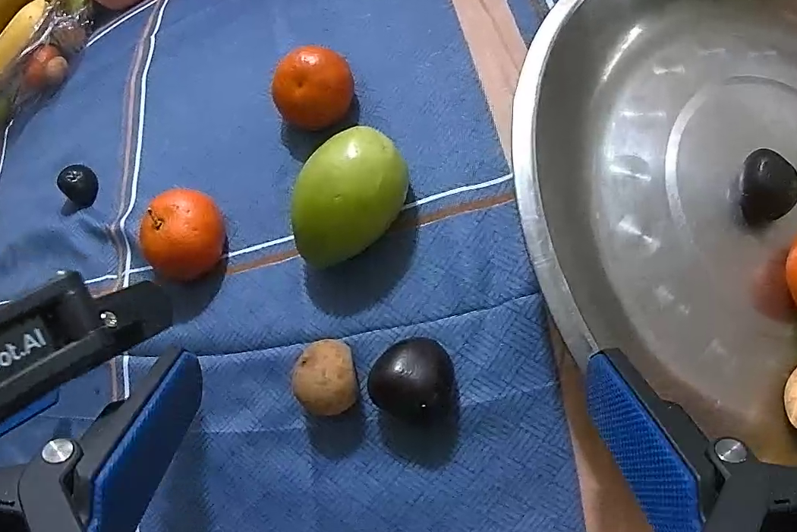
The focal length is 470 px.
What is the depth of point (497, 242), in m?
0.167
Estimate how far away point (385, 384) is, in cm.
14.1
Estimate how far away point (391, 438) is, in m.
0.152
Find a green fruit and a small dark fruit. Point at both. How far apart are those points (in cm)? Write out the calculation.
Green fruit: pixel (351, 186), depth ≈ 15.7 cm
Small dark fruit: pixel (77, 182), depth ≈ 23.3 cm
Difference across the image ≈ 17.4 cm
Depth difference = 23.3 − 15.7 = 7.6 cm
Distance = √(difference across the image² + depth difference²) = √(17.4² + 7.6²) = 19.0 cm
